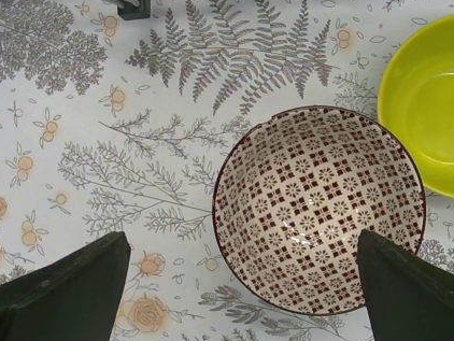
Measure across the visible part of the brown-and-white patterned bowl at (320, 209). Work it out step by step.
Actual size ≈ 11.5 cm
Edge pixels: (243, 283), (389, 132)
Size in the image = √((389 − 243)² + (283 − 132)²) = 210 px
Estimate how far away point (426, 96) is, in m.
0.290
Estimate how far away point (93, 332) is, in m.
0.116
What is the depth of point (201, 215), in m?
0.320
